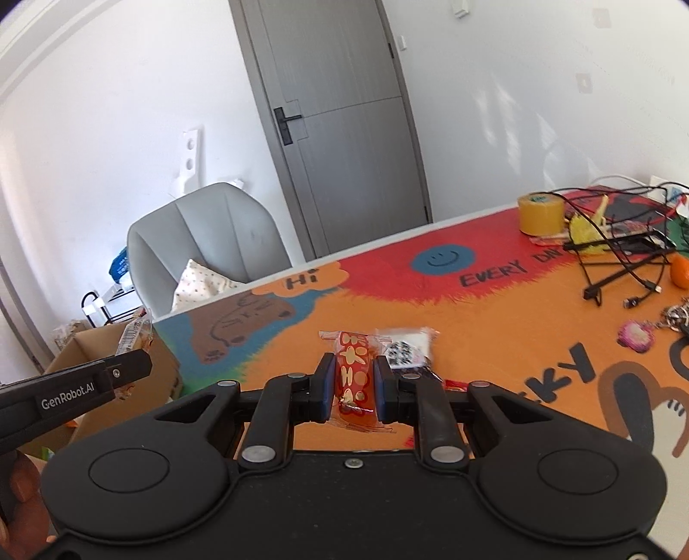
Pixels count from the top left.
What distance separates pixel column 321, row 377 from the camera? Roughly is fine. Say it as you would aloud.
Answer:
Ten centimetres
Which is the more distant of pixel column 545, row 332 and pixel column 233, row 408?
Answer:
Pixel column 545, row 332
From where the camera is, is pixel column 265, row 281 the more distant one compared to pixel column 400, row 156?
Answer:
No
Need depth of pixel column 292, row 163 from the camera. Roughly is fine. Say it as you would aloud.
Answer:
One hundred seventy-five centimetres
